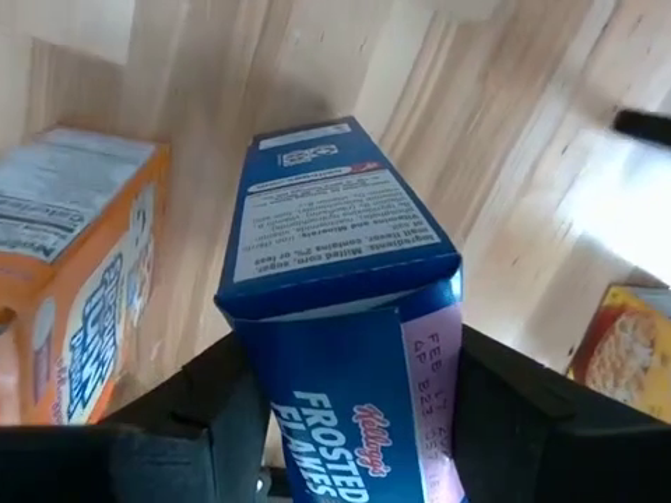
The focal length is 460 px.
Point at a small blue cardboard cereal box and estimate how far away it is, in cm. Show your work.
Pixel: (338, 295)
Endpoints: (224, 312), (459, 309)
Span in the image = √((459 - 224)² + (312 - 309)²) = 235 px
Real span ≈ 3.9 cm
Distance = focal length × real span / span in the image = 460 × 3.9 / 235 = 7.6 cm
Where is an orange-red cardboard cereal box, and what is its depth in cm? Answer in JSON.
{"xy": [6, 263], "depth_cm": 8.3}
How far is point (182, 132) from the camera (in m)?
0.18
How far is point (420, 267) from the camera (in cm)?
7.3
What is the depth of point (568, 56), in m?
0.19
